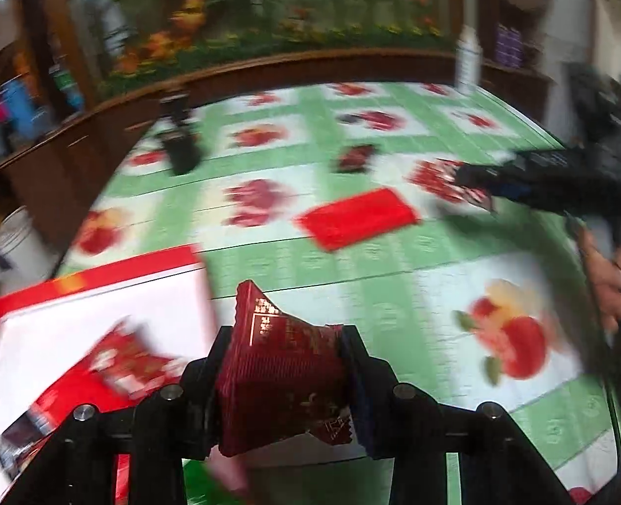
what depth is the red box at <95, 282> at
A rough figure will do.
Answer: 23 cm
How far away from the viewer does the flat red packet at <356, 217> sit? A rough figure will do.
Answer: 28 cm
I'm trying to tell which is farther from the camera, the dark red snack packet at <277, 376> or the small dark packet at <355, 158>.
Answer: the small dark packet
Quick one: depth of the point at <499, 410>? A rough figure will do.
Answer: 6 cm
